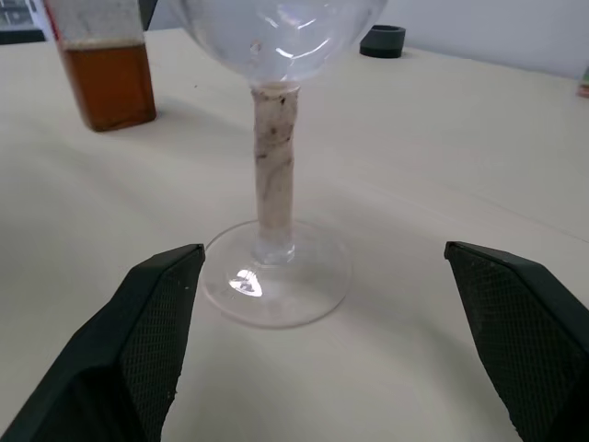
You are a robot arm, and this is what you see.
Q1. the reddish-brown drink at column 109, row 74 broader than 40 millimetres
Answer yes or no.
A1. Yes

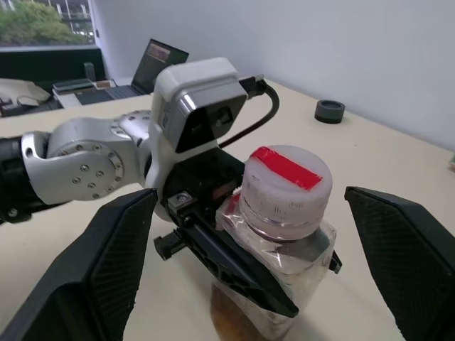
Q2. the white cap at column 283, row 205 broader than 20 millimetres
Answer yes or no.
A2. Yes

